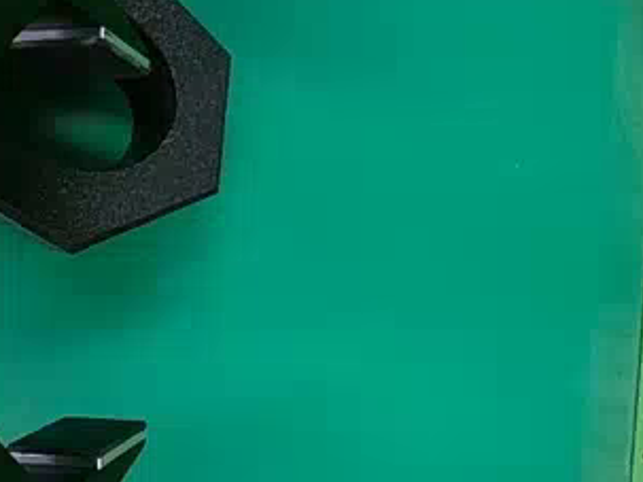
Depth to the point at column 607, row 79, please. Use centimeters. Roughly 48.3 centimeters.
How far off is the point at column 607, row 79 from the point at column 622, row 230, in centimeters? Around 17.8 centimeters, point to point.
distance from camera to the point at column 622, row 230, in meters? Around 0.517 meters.
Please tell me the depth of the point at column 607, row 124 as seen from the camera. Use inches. 19.2 inches, roughly.
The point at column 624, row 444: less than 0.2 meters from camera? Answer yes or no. No
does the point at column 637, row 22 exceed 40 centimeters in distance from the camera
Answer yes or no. Yes
